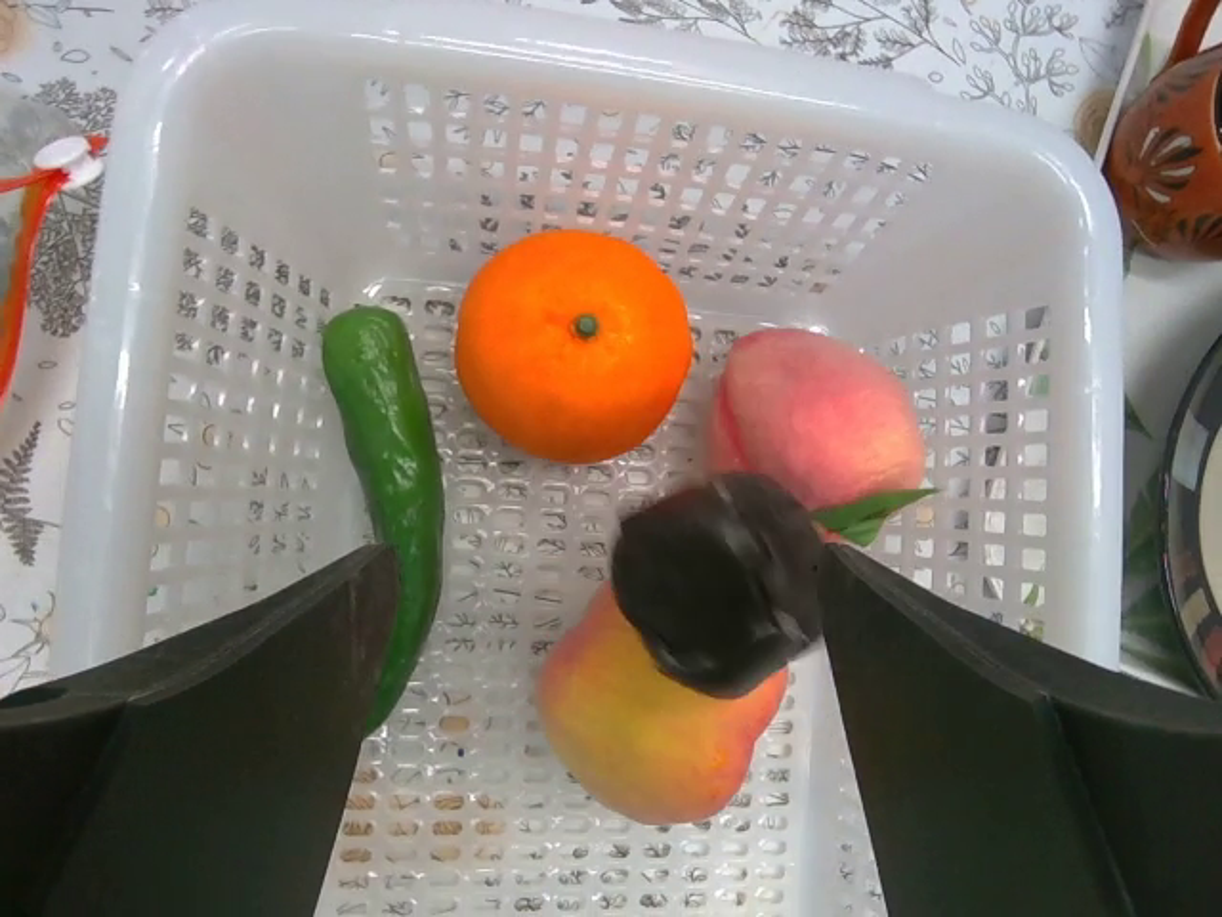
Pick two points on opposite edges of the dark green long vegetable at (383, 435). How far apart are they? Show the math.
Physical span ≈ 12.1 cm
Opposite edges: (368, 308), (413, 669)
Span in pixels = √((413 − 368)² + (669 − 308)²) = 364 px
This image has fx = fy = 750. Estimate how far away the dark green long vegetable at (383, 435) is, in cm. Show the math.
Depth = focal length × physical span ÷ span in pixels = 750 × 12.1 ÷ 364 = 24.9 cm
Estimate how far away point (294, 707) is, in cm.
10.3
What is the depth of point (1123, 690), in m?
0.078
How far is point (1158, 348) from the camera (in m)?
0.324
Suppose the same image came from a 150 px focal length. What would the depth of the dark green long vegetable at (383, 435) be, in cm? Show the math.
Depth = focal length × physical span ÷ span in pixels = 150 × 12.1 ÷ 364 = 5.0 cm
